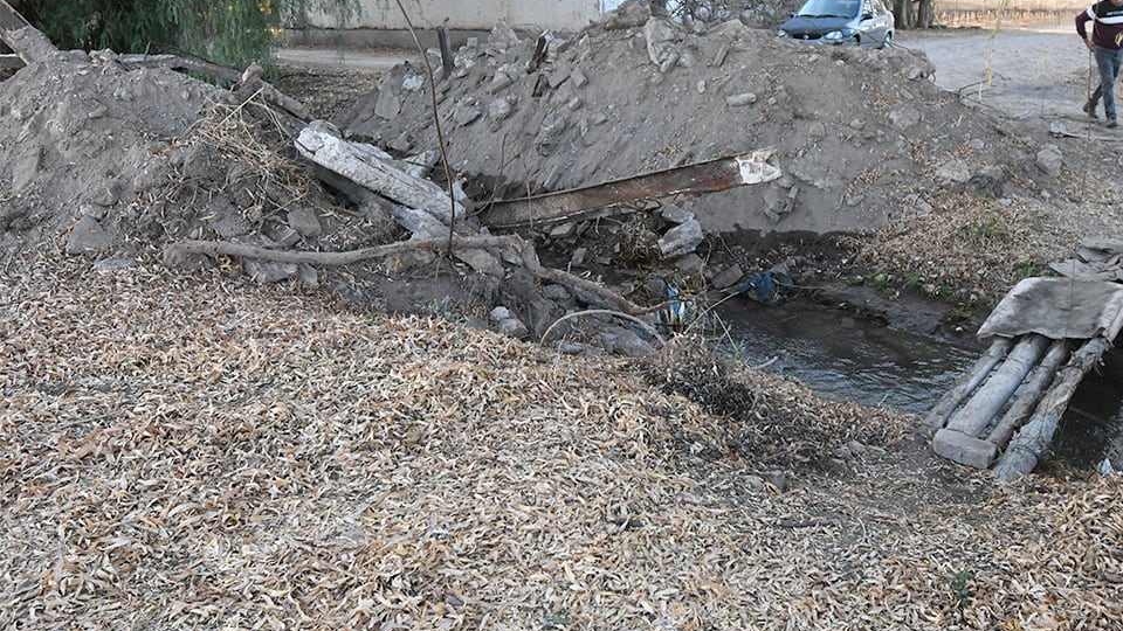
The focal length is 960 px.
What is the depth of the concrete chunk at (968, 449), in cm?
504.7
